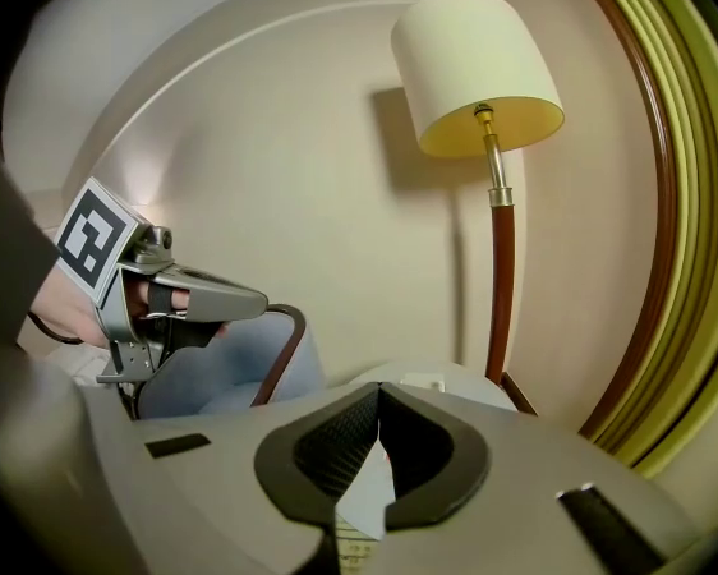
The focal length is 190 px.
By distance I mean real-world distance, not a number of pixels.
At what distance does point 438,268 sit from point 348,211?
0.45 metres

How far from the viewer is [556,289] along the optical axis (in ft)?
1.77

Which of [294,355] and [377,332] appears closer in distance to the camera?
[294,355]

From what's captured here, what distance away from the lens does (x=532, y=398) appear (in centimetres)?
67.6

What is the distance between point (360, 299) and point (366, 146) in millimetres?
640

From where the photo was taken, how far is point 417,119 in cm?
38.9

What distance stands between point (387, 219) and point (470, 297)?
1.701ft

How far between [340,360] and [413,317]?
1.478 ft

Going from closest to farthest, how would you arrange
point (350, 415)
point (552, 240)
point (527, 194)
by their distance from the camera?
point (350, 415), point (552, 240), point (527, 194)

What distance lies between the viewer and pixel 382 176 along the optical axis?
0.68 m

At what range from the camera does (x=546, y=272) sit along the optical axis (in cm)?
58.7

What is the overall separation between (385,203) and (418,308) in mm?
479

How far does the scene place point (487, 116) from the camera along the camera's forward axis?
0.35 metres

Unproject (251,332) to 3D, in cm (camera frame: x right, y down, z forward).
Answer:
(-49.7, 20.7, 82.5)

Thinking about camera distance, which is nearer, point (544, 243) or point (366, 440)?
point (366, 440)

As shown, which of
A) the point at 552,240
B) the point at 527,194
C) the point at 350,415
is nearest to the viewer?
the point at 350,415

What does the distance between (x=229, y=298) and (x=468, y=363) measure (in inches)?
44.66

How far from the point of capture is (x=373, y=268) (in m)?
0.81

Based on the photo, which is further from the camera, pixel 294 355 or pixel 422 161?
pixel 422 161

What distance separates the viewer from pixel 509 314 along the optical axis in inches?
19.97

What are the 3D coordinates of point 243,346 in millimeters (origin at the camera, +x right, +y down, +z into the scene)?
(-557, 284, 846)

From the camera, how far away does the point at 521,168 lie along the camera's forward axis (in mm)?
583

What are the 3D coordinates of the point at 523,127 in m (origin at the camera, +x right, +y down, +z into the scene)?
(0.455, -0.461, 0.332)
